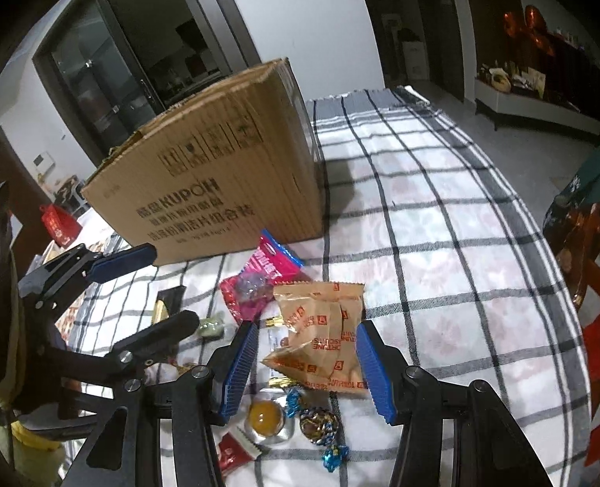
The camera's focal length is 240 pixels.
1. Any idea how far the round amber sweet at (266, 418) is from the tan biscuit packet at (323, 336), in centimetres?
Approx. 7.3 centimetres.
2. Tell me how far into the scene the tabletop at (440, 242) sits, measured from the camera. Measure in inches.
Approx. 7.3 inches.
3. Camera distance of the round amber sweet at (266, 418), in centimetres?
Approx. 13.1 centimetres.
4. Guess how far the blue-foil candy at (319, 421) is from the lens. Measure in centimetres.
Approx. 11.8 centimetres.
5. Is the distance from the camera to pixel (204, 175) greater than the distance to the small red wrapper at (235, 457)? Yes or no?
Yes.
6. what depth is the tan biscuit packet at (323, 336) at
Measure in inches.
Approx. 5.4 inches.
